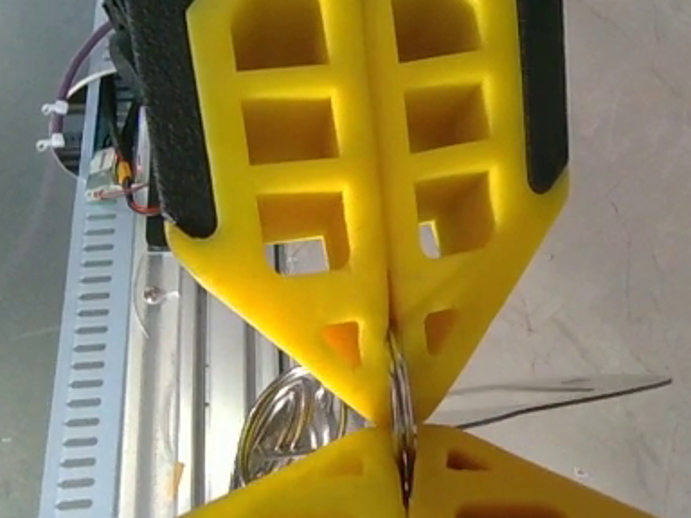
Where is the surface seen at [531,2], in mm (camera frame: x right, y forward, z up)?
(23, 82, 31)

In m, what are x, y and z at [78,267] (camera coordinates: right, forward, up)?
(-0.167, 0.457, -0.004)

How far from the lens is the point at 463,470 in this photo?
82mm

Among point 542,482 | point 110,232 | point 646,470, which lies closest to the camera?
point 542,482

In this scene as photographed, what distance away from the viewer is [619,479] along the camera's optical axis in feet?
1.348

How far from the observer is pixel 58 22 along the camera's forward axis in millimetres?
535

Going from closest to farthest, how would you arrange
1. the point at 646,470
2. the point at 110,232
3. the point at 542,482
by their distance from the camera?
the point at 542,482 < the point at 646,470 < the point at 110,232

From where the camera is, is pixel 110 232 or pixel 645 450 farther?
pixel 110 232

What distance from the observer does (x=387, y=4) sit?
0.263 ft

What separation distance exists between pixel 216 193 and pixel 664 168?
48.5cm

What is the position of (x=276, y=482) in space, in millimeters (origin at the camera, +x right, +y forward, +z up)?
(-7, 78, -24)

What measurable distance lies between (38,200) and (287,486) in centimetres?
44.7

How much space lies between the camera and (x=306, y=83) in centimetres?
8.0

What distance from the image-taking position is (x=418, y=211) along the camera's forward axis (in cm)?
9.1

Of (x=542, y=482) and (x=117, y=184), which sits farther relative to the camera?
(x=117, y=184)

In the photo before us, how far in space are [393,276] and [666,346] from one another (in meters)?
0.410

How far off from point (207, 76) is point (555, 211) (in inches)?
1.80

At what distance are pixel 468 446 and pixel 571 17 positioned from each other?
0.543m

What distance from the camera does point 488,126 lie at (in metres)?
0.085

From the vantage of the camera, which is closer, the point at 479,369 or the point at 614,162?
the point at 479,369

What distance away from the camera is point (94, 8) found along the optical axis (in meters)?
0.541

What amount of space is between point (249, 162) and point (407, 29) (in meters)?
0.026

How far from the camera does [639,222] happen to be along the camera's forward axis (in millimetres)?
477
